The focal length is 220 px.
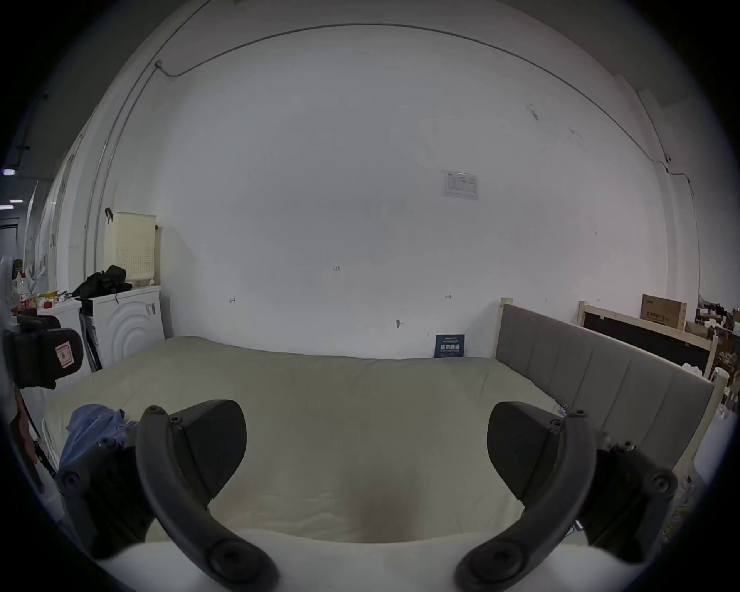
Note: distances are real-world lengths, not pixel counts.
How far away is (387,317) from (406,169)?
0.81m

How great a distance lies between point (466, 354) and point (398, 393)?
616mm

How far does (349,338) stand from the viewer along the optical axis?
3.806ft

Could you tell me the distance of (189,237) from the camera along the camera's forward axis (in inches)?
42.52

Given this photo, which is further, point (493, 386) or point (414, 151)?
point (414, 151)

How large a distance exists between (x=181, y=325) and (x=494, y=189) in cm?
221.5

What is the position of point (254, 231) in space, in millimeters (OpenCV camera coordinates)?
(-642, -365, 1080)

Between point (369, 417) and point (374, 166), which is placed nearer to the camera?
point (369, 417)

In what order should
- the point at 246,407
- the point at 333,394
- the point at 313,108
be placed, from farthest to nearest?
the point at 313,108
the point at 333,394
the point at 246,407

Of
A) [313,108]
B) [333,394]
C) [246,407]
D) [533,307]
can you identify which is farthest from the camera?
[533,307]

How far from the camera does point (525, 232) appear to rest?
1.09m

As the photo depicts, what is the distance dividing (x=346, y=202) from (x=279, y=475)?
1149 mm

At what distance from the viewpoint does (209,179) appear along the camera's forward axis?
102.7 centimetres

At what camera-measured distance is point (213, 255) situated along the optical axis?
1097 mm

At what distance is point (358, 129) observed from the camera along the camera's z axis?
1.01 m

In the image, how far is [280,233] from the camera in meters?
1.08

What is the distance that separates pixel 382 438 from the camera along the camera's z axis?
0.53m

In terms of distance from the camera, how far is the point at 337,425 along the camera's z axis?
0.57m

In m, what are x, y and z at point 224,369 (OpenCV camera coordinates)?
(-0.659, 0.328, 0.818)

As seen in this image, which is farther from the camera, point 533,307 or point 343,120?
point 533,307

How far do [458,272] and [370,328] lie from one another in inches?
22.10

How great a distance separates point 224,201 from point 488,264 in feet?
5.23

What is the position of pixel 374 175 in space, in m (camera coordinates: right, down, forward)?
(0.020, -0.645, 1.052)
